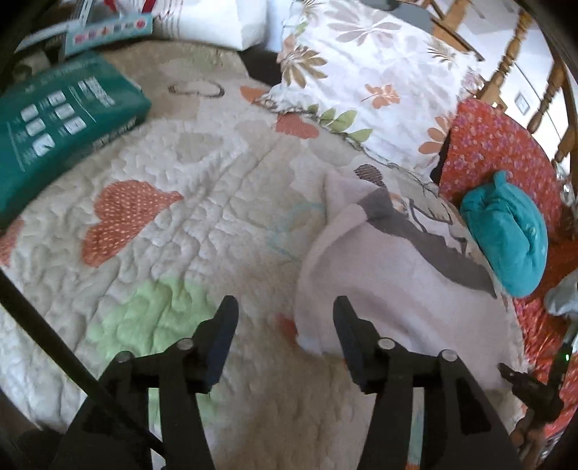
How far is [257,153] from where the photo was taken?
263 millimetres

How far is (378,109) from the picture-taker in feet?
1.142

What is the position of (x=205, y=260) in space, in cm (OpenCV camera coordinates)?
(-6.0, 1.3, 15.6)

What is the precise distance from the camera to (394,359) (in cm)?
6.4

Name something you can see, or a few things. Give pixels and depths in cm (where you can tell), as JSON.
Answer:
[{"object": "quilted cream cover", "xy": [202, 202], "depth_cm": 18.8}, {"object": "teal box", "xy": [61, 122]}, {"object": "floral pillow", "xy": [365, 83], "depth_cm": 33.5}, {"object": "lighter blue box", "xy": [108, 30]}, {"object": "orange flowery sheet", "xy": [506, 152]}]

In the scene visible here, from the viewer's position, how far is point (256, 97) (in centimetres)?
36.1

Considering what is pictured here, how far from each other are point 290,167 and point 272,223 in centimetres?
10.6

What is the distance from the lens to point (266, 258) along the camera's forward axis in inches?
7.18

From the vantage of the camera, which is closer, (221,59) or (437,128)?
(437,128)

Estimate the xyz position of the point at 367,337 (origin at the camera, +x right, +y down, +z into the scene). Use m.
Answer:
(0.033, 0.038, 0.079)

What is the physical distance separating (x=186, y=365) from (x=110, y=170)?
202mm

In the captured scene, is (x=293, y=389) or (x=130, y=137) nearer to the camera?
(x=293, y=389)

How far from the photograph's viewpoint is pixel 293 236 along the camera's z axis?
211mm

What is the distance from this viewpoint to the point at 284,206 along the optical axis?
0.232 metres

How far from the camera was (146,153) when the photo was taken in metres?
0.191

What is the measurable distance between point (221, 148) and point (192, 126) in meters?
0.067

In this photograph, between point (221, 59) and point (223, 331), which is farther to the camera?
point (221, 59)

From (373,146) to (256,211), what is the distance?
32.0cm
